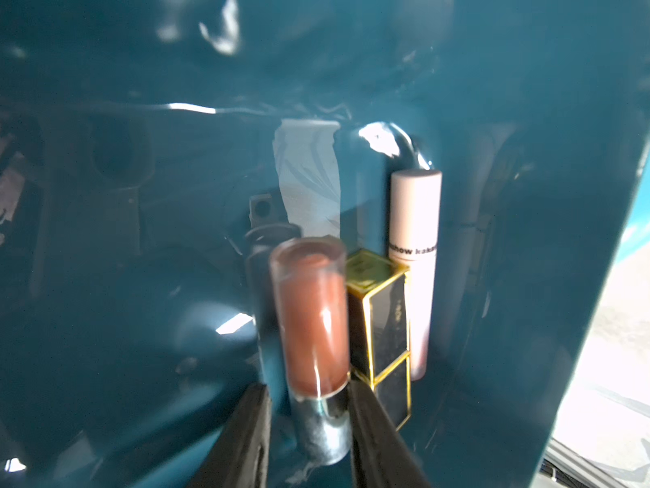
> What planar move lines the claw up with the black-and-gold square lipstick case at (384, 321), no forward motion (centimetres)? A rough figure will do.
Slide 3 centimetres to the right and 2 centimetres up.
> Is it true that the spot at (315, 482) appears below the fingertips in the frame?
Yes.
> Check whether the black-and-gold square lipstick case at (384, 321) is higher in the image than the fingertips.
Yes.
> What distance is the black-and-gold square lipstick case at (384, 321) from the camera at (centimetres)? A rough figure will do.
10 centimetres, roughly.
